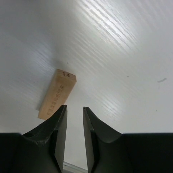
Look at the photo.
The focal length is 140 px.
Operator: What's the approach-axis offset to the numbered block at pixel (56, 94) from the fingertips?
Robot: About 0.026m.
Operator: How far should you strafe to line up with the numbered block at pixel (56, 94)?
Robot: Left 0.021m.
